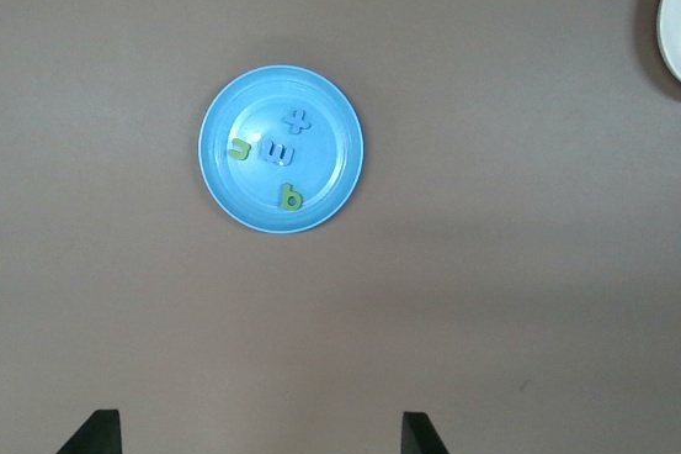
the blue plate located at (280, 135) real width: 199 mm
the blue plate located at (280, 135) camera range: 594 mm
